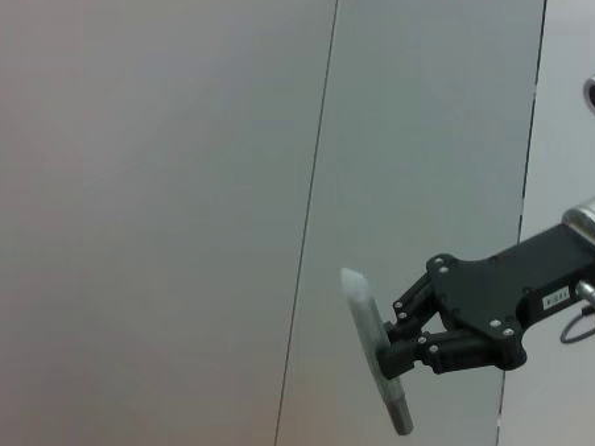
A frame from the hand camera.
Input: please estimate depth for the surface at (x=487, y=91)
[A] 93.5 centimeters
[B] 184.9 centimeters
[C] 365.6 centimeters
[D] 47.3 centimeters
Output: [A] 93.5 centimeters
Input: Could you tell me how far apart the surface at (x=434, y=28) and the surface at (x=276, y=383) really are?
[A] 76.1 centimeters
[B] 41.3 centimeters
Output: [B] 41.3 centimeters
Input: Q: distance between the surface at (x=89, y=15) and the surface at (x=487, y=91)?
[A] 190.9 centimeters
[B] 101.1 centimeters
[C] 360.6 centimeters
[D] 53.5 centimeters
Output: [D] 53.5 centimeters
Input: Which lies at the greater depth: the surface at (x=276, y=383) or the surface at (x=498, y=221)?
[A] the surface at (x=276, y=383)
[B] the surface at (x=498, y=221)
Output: [B] the surface at (x=498, y=221)
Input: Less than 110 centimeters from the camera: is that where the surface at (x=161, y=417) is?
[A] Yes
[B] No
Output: [A] Yes
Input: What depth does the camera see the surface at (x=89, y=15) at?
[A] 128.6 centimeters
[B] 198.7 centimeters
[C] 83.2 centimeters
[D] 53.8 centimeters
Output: [D] 53.8 centimeters
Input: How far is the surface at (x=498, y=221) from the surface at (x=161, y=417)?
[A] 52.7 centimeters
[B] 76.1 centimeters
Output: [A] 52.7 centimeters
